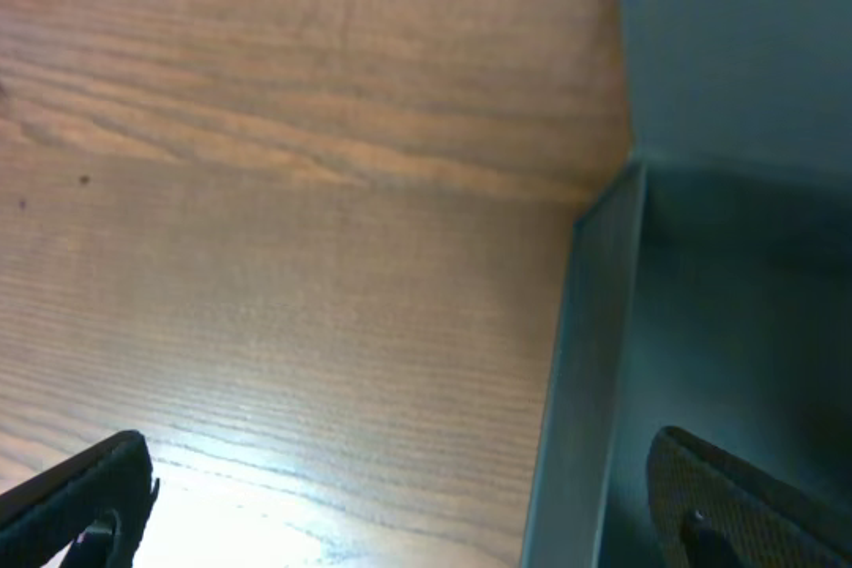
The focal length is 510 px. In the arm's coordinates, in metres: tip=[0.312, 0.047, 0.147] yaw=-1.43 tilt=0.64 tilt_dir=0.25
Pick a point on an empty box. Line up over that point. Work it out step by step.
Empty box: pixel (775, 316)
Spot straight below the gripper: (419, 418)
Offset right in the picture ≈ 0.171 m
Offset up in the picture ≈ 0.048 m
Picture right, in the arm's axes = (cos(yaw), sin(yaw)) = (cos(-1.43), sin(-1.43)) = (0.140, -0.990)
Picture up, in the arm's axes = (-sin(yaw), cos(yaw)) = (0.990, 0.140)
Move = offset right × picture right + offset up × picture up = 0.171 × (0.140, -0.990) + 0.048 × (0.990, 0.140) = (0.071, -0.163) m
Target = tip + move = (0.312, 0.047) + (0.071, -0.163) = (0.383, -0.116) m
Length of the move = √(0.071² + (-0.163)²) = 0.178 m
Lined up already (within 0.02 m)? 0.178 ≥ 0.02, so no
